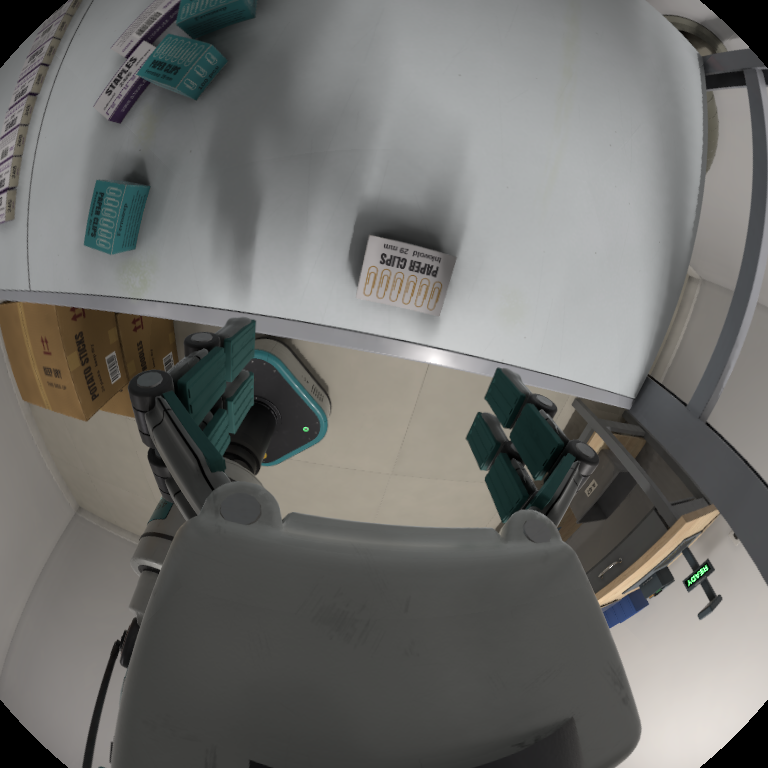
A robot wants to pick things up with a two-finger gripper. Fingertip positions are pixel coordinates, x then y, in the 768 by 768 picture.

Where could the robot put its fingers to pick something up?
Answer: [[391, 314], [414, 227]]

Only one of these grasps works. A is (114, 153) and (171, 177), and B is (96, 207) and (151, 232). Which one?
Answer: B

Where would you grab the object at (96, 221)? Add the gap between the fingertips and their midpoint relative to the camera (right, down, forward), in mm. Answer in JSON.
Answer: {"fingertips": [[116, 169], [132, 263]], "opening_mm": 84, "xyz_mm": [-202, -130, 142]}

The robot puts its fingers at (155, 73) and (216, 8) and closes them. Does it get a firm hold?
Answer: No

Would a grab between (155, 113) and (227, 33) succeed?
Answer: Yes

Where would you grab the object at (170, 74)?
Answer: [[162, 102], [212, 39]]

